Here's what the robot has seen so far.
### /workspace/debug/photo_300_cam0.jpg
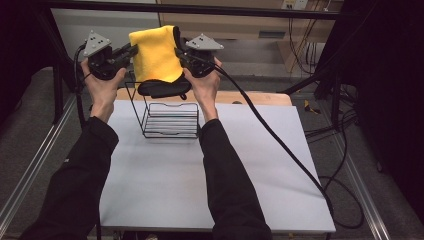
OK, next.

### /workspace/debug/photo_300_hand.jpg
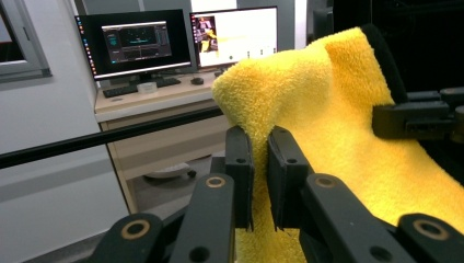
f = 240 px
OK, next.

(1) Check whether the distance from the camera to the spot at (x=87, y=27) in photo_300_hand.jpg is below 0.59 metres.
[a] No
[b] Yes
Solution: [a] No
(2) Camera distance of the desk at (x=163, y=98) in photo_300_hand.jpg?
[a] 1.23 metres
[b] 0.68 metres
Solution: [a] 1.23 metres
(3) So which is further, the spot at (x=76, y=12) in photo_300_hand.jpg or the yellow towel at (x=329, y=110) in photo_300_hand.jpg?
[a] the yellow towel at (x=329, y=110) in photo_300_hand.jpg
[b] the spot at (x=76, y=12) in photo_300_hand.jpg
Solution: [b] the spot at (x=76, y=12) in photo_300_hand.jpg
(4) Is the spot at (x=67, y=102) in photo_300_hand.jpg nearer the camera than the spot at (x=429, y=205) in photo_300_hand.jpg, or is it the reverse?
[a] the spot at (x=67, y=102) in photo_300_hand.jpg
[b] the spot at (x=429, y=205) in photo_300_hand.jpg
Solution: [b] the spot at (x=429, y=205) in photo_300_hand.jpg
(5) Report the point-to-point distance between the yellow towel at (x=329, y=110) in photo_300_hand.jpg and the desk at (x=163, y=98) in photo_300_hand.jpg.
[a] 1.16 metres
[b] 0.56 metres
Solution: [a] 1.16 metres
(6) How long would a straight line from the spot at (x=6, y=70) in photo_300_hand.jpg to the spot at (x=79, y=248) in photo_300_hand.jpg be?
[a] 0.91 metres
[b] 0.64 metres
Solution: [a] 0.91 metres
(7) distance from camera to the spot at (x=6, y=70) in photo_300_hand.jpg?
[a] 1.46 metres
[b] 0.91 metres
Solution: [b] 0.91 metres
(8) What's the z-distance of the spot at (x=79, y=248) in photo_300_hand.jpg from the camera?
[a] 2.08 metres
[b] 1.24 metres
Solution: [b] 1.24 metres
